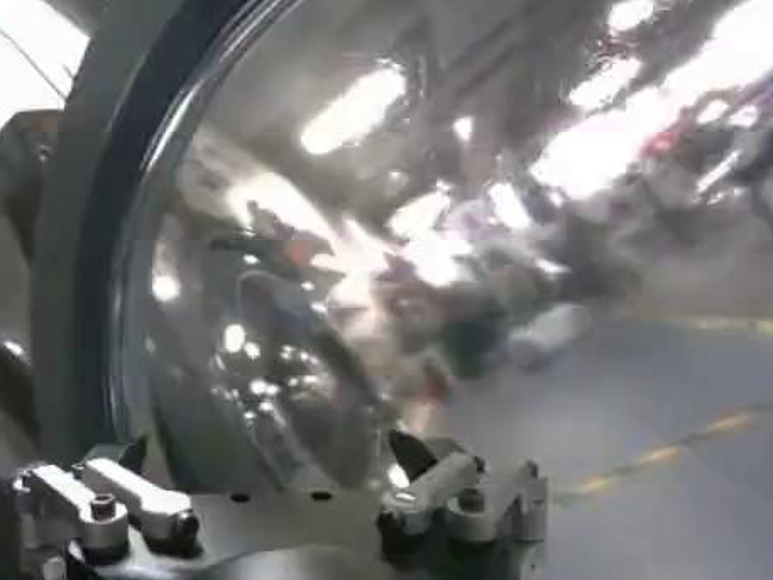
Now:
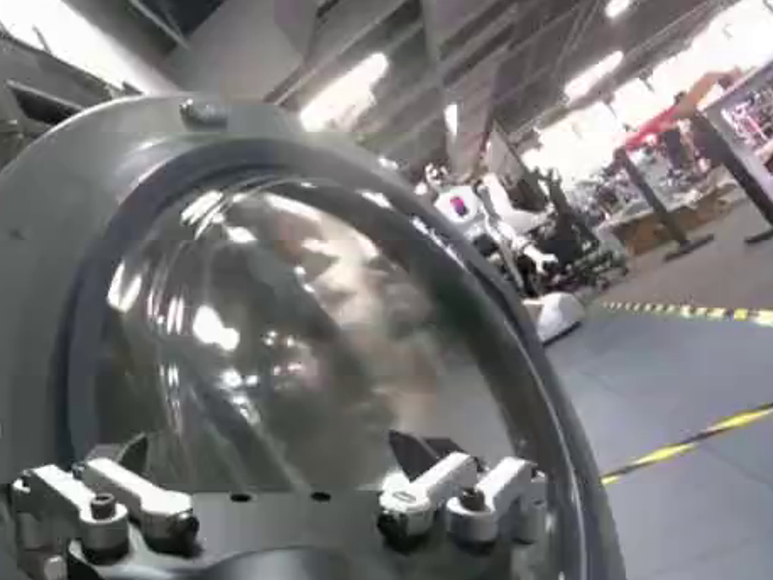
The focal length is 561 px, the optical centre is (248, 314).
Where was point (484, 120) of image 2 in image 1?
[494, 136]
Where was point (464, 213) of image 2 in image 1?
[475, 228]
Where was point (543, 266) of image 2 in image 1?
[557, 277]
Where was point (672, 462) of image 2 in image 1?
[667, 464]
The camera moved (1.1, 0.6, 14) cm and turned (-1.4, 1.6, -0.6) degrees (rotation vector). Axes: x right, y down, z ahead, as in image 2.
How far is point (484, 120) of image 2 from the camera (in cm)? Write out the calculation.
Match in image 1: (494, 136)
Lens distortion: small
Without the rotation = (494, 136) rotated by (1.4, -1.6, 0.6) degrees = (479, 126)
Shift in y = 126 - 120 = 6 px, too small to triangulate
Estimated depth ~ 654.6 cm
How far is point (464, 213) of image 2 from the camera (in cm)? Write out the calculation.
Match in image 1: (475, 228)
Lens distortion: small
Without the rotation = (475, 228) rotated by (1.4, -1.6, 0.6) degrees = (459, 217)
Shift in x = 459 - 464 = -5 px, too small to triangulate
Estimated depth ~ 421.3 cm
